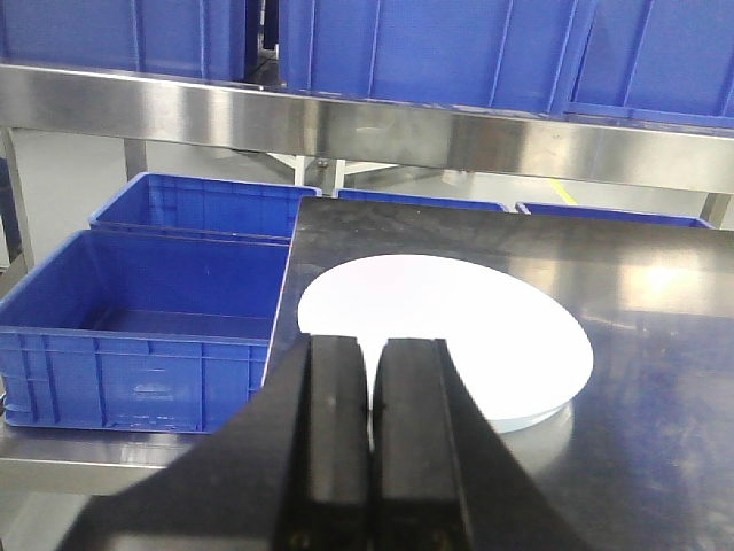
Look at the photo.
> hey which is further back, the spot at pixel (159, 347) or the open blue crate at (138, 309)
The open blue crate at (138, 309) is the more distant one.
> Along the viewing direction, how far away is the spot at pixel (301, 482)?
Its depth is about 7.8 cm.
